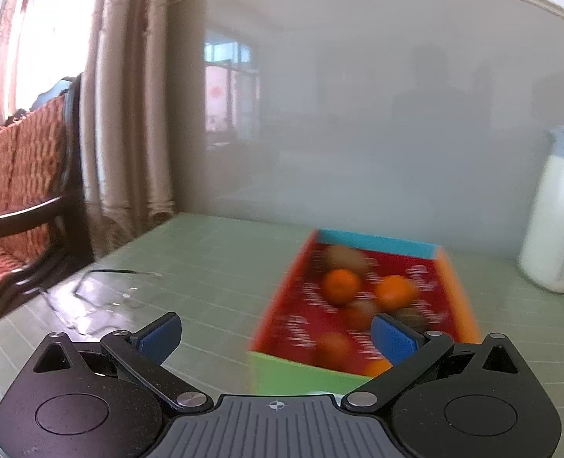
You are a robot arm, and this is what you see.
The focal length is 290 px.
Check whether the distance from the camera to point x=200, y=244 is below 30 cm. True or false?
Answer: false
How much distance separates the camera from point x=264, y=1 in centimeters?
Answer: about 45.3 cm
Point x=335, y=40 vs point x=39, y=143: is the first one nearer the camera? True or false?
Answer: true
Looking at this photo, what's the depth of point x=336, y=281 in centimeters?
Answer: about 30.2 cm
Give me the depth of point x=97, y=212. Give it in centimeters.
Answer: about 55.0 cm
